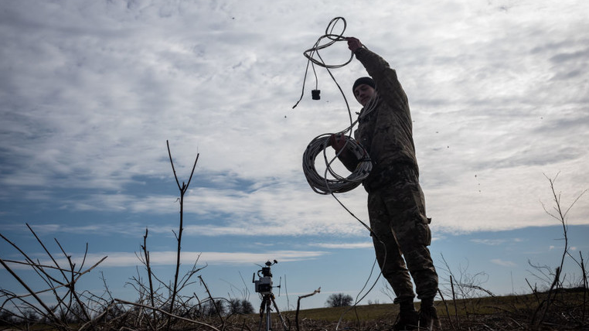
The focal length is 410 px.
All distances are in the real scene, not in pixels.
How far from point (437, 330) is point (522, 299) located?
5786 mm

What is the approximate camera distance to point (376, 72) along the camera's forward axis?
4752mm

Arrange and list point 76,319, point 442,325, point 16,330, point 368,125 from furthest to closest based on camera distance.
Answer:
point 368,125
point 442,325
point 76,319
point 16,330

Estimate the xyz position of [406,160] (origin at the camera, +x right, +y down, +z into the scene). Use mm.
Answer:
(1187, -53, 4350)

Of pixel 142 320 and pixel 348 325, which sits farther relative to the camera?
pixel 348 325

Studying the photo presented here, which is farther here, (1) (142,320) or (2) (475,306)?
(2) (475,306)

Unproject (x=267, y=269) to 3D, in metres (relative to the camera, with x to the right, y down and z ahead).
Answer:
(-0.31, 1.20, 4.74)

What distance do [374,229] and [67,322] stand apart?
9.95 ft

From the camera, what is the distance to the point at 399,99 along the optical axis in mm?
4741

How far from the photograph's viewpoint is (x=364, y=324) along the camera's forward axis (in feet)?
18.5

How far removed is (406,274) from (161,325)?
8.14 ft

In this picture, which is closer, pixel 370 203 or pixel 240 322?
pixel 370 203

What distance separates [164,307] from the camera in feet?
13.2

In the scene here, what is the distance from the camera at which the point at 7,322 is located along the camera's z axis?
2.95 m

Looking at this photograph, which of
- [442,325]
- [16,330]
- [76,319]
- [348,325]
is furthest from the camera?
[348,325]

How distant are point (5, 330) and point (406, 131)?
3962 mm

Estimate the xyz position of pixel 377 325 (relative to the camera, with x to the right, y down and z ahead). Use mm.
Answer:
(1080, 2072, 5328)

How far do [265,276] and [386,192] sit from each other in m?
1.67

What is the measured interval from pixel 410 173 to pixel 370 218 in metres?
0.67

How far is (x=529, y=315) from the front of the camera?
367cm

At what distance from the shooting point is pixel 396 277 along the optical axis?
14.1 ft

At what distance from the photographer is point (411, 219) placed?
410 cm

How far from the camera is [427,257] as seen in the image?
13.2 ft
